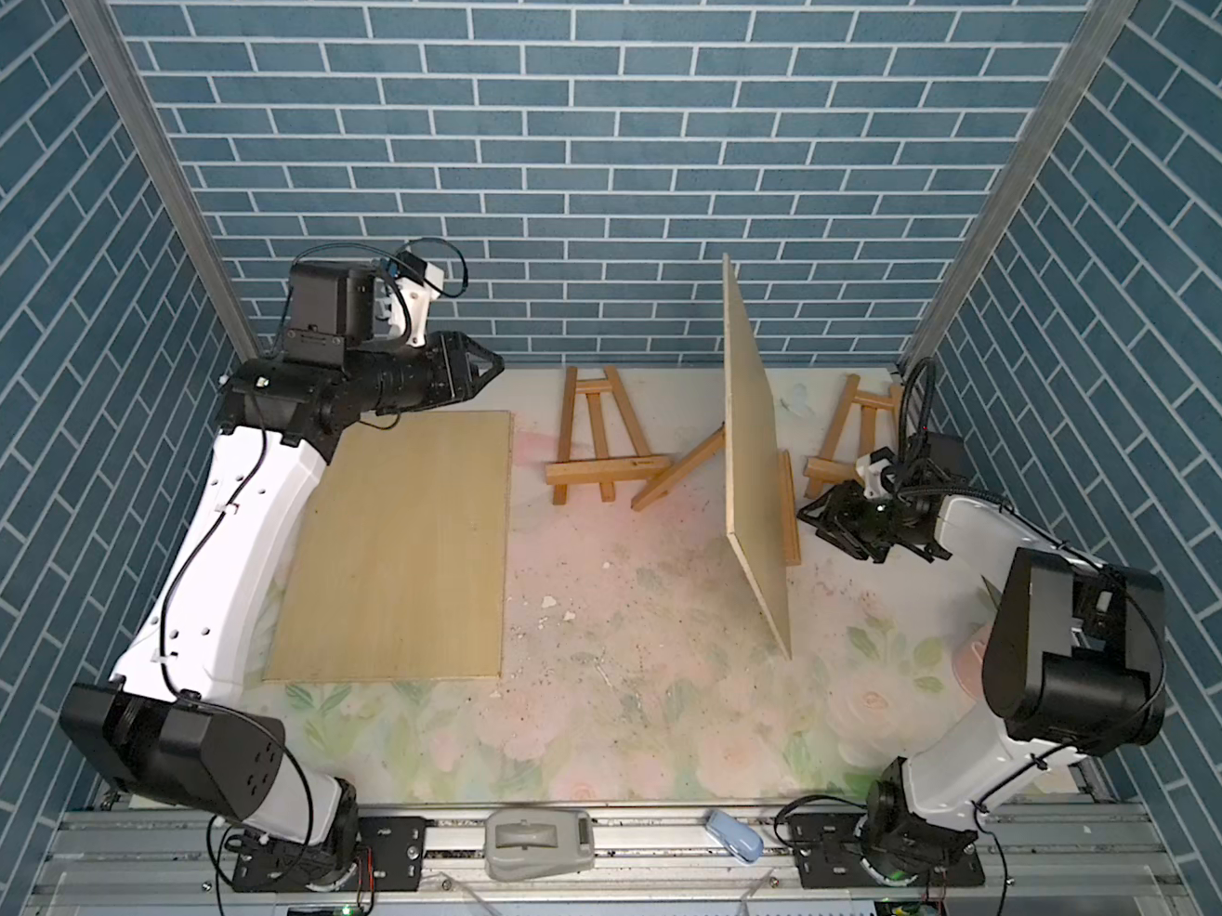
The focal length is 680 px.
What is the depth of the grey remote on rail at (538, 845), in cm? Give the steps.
Opposite edges: (484, 845), (593, 845)
True size ≈ 11.6 cm
Size in pixels = 593 − 484 = 109 px
Depth = focal length × true size / size in pixels = 680 × 11.6 / 109 = 72.4 cm
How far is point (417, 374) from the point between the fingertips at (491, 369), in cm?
11.7
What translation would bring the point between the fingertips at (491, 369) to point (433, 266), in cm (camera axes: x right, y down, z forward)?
-5.0, -9.5, -5.6
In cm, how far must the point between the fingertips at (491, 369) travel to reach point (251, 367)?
26.6
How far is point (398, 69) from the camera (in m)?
0.871
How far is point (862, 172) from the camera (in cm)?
98.6
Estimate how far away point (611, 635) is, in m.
0.919
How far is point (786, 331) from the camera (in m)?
1.210
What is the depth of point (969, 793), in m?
0.586
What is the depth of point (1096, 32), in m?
0.820
